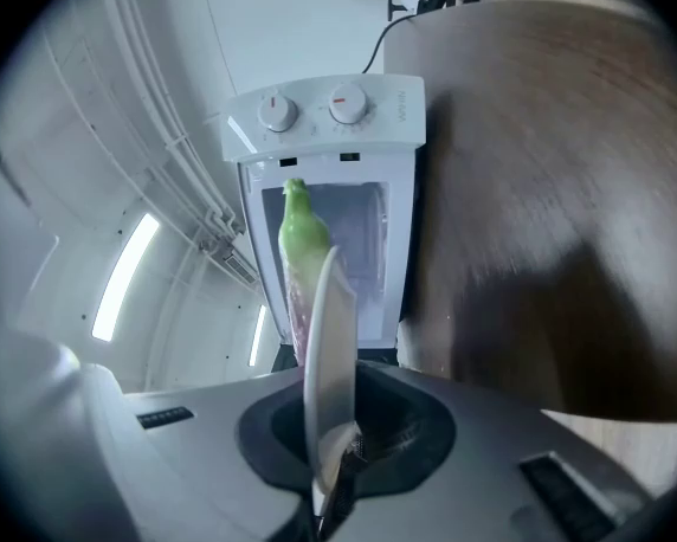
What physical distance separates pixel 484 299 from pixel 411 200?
153 mm

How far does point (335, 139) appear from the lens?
0.535 feet

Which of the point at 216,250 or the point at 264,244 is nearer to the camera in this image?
the point at 264,244

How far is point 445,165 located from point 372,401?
19.9cm

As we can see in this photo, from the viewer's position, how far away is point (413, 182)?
0.644 feet

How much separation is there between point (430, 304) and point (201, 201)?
3.14 meters

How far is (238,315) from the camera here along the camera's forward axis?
11.560 ft

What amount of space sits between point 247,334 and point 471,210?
4.45 meters

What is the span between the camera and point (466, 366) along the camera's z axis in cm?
11.6

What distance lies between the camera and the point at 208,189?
6.484ft

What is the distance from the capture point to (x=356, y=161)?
19.4 centimetres

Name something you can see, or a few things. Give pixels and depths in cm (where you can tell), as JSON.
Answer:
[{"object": "plate", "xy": [328, 350]}, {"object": "eggplant", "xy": [303, 249], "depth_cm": 9.7}]

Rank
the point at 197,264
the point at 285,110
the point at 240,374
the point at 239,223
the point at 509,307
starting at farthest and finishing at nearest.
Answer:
1. the point at 240,374
2. the point at 239,223
3. the point at 197,264
4. the point at 285,110
5. the point at 509,307

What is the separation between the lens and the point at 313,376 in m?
0.07

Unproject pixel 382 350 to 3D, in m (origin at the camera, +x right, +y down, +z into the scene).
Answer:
(0.082, 0.151, 0.314)

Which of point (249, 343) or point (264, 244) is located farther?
point (249, 343)

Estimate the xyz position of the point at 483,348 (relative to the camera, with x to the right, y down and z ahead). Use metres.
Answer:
(0.101, 0.055, 0.098)

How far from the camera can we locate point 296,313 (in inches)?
4.12
